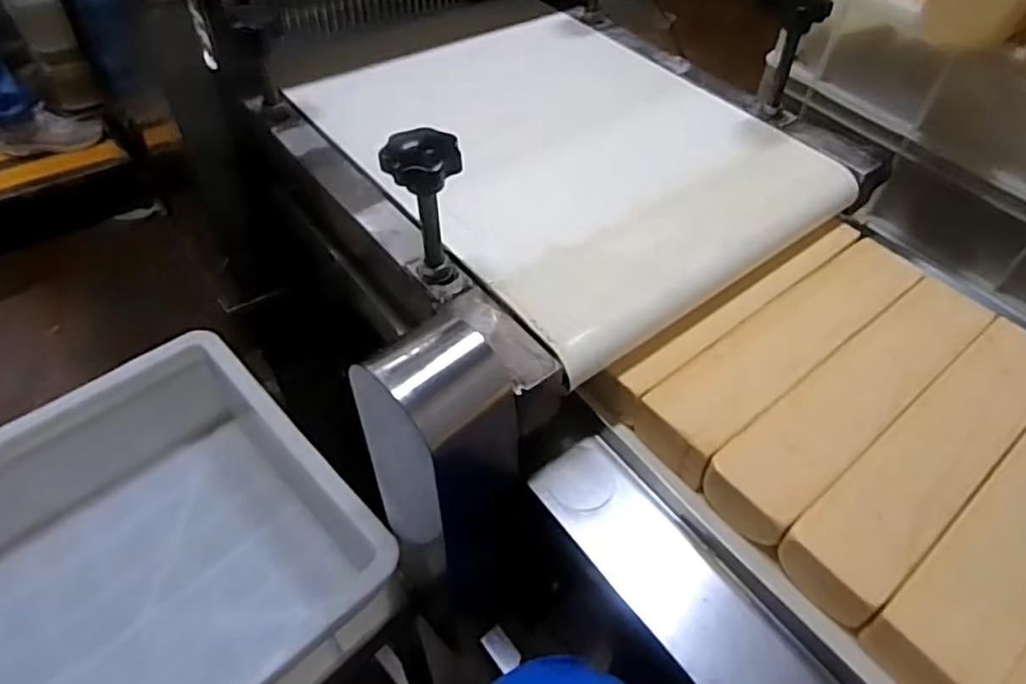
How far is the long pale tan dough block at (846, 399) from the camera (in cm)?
61.0
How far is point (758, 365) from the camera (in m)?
0.619
